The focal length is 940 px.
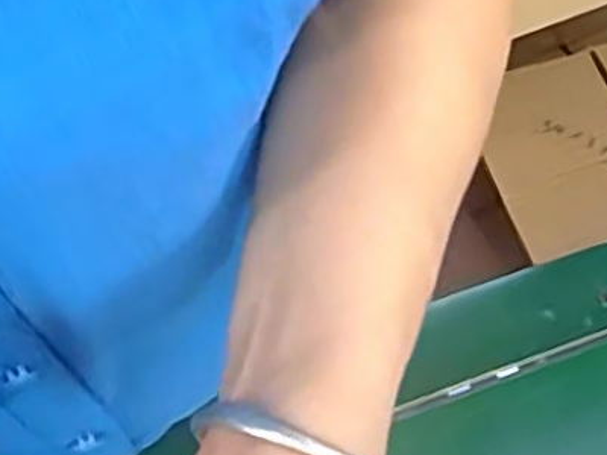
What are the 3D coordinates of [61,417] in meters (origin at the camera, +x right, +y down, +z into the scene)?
(-0.083, 0.066, 0.334)

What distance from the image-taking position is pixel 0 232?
0.690 feet

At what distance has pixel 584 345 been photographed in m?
0.51

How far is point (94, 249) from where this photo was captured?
232 mm

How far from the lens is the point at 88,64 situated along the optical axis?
0.18 meters

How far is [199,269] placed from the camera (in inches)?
10.60

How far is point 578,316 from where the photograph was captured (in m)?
0.52

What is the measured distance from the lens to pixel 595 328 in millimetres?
516

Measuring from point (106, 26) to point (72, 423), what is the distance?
0.21 meters

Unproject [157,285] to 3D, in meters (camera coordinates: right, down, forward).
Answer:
(-0.040, 0.016, 0.268)

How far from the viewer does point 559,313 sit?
517mm

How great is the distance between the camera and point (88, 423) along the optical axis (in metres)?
0.35

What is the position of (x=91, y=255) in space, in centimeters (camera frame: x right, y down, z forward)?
(-5.1, 0.7, 23.4)
